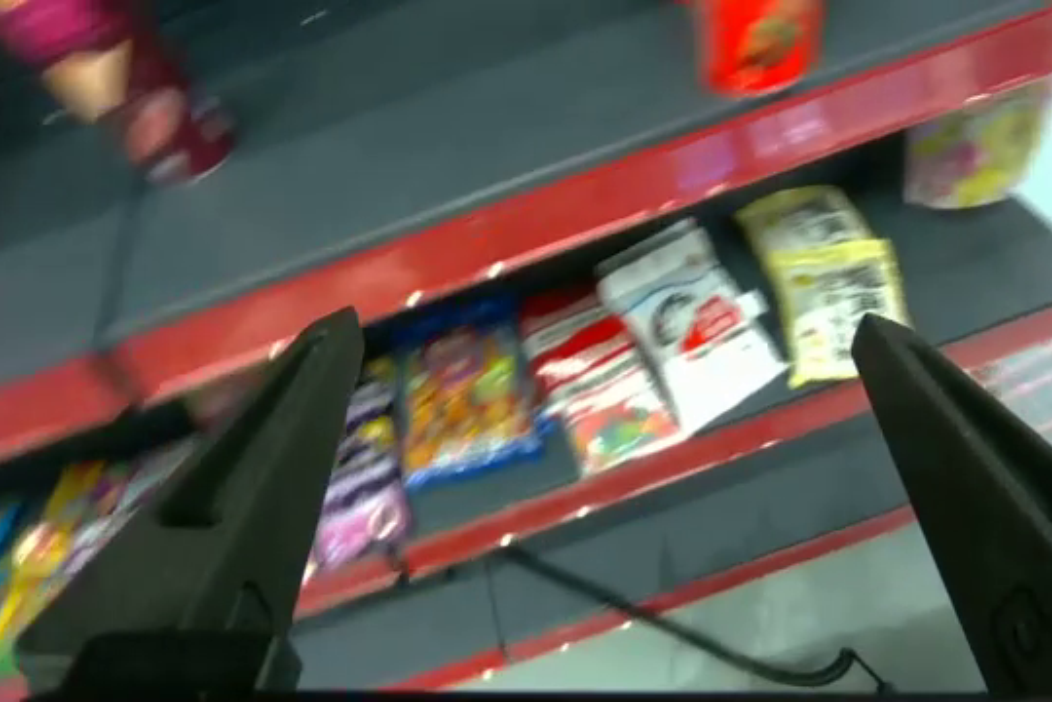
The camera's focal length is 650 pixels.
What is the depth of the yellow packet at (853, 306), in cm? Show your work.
Physical size: about 13.6 cm
Endpoints: (785, 320), (903, 297)
Size in the image = sqrt((903 - 785)^2 + (320 - 297)^2) = 120 px
Depth = focal length * physical size / size in the image = 650 * 13.6 / 120 = 73.7 cm
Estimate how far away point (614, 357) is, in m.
0.750
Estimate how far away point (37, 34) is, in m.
0.385
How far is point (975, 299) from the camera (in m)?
0.751
